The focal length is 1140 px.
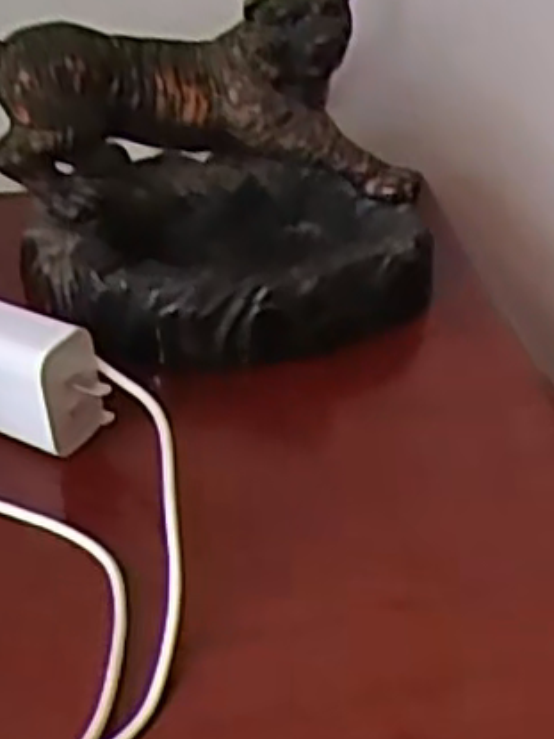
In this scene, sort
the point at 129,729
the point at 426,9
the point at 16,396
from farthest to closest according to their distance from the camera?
the point at 426,9
the point at 16,396
the point at 129,729

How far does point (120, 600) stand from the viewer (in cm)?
36.6

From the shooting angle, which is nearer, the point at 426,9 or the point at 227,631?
the point at 227,631

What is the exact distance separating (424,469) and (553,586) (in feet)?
0.215

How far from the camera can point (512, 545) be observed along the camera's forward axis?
382 mm

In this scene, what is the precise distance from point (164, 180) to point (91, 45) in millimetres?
65

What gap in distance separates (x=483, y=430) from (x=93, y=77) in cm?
21.8

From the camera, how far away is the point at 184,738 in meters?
0.323

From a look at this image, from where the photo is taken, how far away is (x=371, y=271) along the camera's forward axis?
478 mm

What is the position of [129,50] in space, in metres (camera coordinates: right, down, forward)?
(-0.061, -0.133, 0.503)

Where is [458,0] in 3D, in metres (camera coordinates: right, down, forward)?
(0.112, -0.225, 0.718)

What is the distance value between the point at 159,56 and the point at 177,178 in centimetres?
5.2

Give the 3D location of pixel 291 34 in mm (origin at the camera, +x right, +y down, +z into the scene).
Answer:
(7, -137, 487)

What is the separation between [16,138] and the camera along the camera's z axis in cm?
48.5

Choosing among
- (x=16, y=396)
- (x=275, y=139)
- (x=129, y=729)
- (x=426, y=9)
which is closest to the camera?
(x=129, y=729)

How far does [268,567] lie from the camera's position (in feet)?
1.242

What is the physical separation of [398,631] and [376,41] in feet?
1.607

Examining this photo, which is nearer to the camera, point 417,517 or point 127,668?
point 127,668

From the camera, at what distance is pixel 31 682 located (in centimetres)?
34.4

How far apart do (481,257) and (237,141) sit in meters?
0.264

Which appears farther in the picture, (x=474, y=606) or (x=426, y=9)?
(x=426, y=9)

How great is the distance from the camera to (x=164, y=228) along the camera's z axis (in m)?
0.534

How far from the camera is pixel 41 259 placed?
0.505 meters
